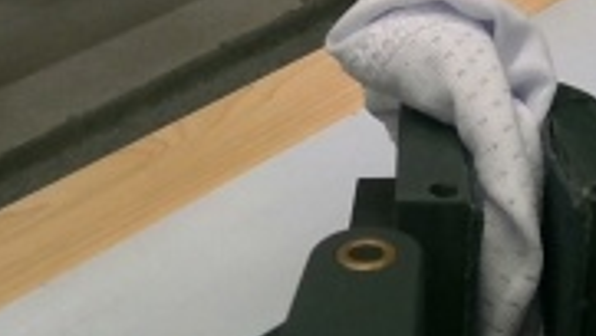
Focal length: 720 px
Can you tell how far point (156,116) is from the camera? In metres, please.
Answer:
Close to 1.45 metres.
Can you tell how far point (535,291) is from the camera? In metres, please.
Answer:
Close to 0.09 metres.
Can you tell how far point (123,47) is from the camera? In metres, please.
Answer:
Close to 1.63 metres.
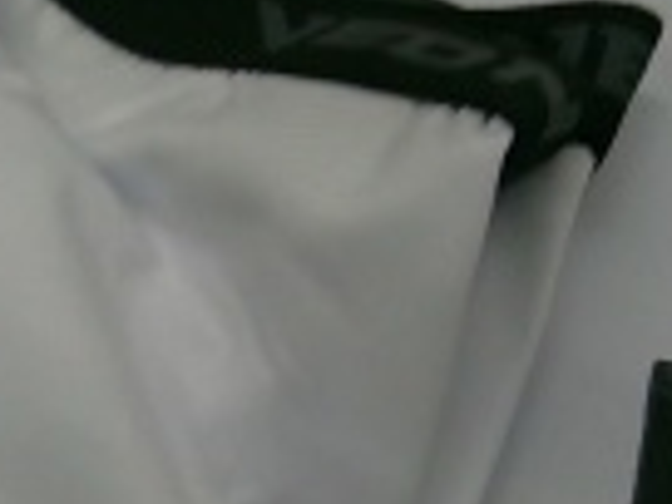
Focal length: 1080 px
Can you tell how far point (382,279) is from the camera? In metres, please.
Answer:
Close to 0.19 metres.
Can you tell how far point (195,501) is from the camera? In metres, please.
Answer:
Close to 0.16 metres.
Can you tell how far point (501,76) is from the camera? In metres, please.
Answer:
Close to 0.19 metres.
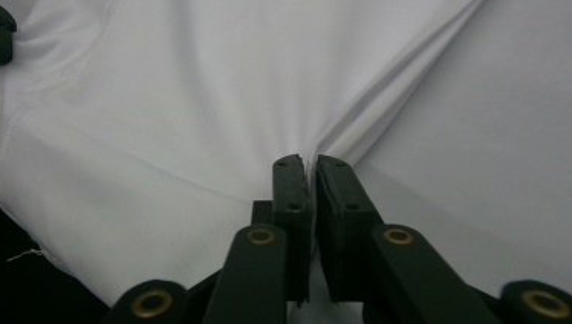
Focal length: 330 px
Can you tell how far point (508,57) is from the camera? In metres, please.
Answer:
Close to 0.13 metres.
Can you tell how far point (181,6) is from the camera? In metres, please.
Answer:
Close to 0.17 metres.
Can you tell how far point (403,249) is from the camera? In metres, please.
Answer:
Close to 0.06 metres.
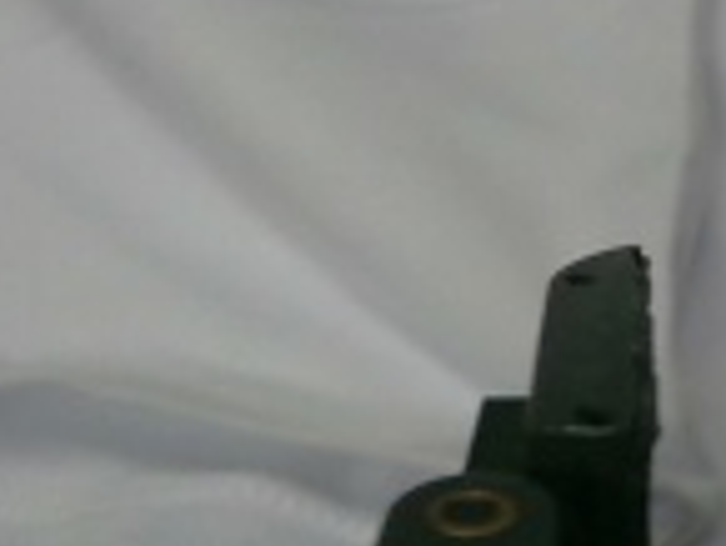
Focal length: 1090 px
Can you tell how far point (428,533) is from the camera? In metres, please.
Answer:
Close to 0.07 metres.
Can you tell how far point (488,518) is from the camera? In metres, please.
Answer:
Close to 0.07 metres.
Can you tell how far point (723,67) is from the camera? In metres, please.
Answer:
Close to 0.15 metres.
